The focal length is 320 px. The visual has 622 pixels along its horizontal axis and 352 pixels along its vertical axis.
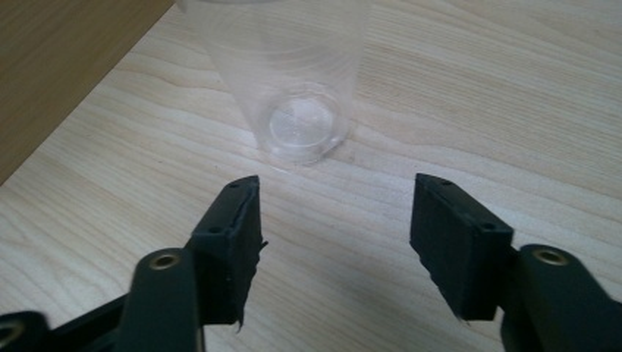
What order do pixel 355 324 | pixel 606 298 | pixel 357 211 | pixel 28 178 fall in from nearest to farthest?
pixel 606 298 → pixel 355 324 → pixel 357 211 → pixel 28 178

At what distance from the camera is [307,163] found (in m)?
0.155

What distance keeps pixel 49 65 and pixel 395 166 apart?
0.183 metres

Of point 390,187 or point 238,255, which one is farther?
point 390,187

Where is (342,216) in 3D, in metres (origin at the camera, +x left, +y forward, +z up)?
(-0.014, 0.142, -0.018)

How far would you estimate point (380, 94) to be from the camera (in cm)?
17.1

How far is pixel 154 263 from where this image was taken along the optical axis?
0.063 meters

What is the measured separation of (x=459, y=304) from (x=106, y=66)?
0.218 m

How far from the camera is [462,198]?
82 mm

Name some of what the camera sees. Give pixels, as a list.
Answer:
- clear plastic cup [297,94]

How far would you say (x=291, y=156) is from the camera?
0.514 feet

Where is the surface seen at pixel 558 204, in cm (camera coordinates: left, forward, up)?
(-10.8, 13.7, -1.3)

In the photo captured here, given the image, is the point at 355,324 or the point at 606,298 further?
the point at 355,324

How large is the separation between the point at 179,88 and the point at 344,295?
5.64 inches

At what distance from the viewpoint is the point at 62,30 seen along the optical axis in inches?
6.41

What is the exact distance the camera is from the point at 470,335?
11.8 cm

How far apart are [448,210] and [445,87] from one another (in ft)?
0.373

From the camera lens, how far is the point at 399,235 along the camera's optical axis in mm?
136
